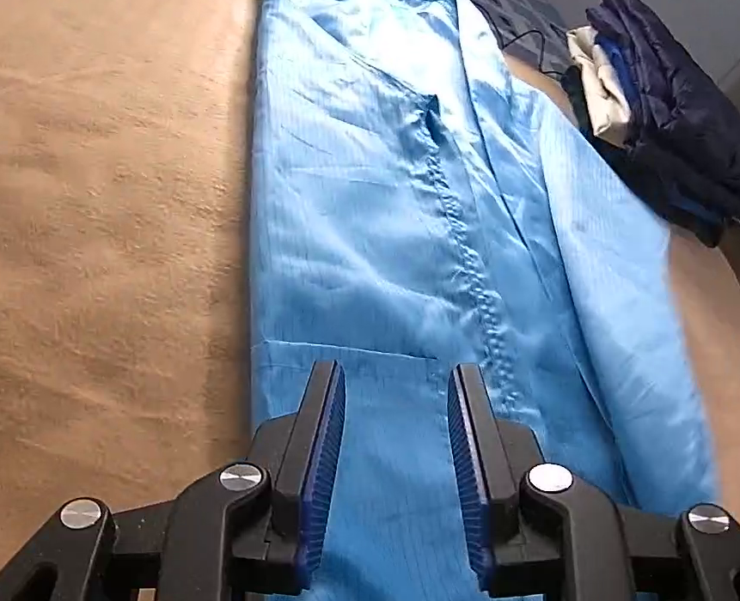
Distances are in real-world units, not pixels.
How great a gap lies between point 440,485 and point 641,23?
0.619m

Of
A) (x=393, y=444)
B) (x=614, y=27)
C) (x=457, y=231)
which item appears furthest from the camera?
(x=614, y=27)

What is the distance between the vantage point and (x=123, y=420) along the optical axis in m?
0.196

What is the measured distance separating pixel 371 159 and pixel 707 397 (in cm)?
36.9

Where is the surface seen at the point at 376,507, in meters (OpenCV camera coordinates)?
(0.002, 0.093, 0.224)

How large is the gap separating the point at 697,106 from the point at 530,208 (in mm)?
293

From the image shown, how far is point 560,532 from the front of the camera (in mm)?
70

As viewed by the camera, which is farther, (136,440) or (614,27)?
(614,27)

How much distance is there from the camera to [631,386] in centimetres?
31.4

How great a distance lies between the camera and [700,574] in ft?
0.182

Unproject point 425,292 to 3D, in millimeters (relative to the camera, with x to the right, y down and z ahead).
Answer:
(32, -5, 307)

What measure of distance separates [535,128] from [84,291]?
44.2cm

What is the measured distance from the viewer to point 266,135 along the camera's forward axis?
31.8 centimetres

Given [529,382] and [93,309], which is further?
[529,382]

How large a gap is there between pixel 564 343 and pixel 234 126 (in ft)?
0.861

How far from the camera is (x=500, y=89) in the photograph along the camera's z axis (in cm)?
50.0

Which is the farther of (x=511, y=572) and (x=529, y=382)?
(x=529, y=382)

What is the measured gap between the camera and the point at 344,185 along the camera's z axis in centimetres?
33.1

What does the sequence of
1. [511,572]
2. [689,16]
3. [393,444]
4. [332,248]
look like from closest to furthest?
[511,572]
[393,444]
[332,248]
[689,16]

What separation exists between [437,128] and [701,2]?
1.923 m

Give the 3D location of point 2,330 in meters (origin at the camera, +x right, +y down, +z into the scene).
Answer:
(-0.155, 0.017, 0.185)

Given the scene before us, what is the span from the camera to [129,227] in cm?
24.6

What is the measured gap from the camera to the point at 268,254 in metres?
0.265
